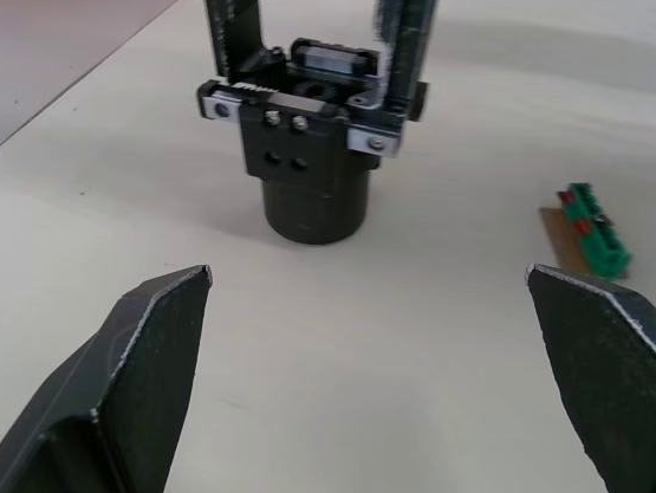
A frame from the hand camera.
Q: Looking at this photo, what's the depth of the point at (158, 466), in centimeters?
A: Estimated at 7.0 cm.
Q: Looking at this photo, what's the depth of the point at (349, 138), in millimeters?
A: 156 mm, roughly.
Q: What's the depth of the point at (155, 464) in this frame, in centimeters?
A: 6.9 cm or so.
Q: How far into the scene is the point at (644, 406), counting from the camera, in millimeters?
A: I'd estimate 64 mm.
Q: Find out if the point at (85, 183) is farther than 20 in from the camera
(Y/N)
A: N
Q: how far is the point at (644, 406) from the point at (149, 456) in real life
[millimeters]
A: Just about 72 mm.
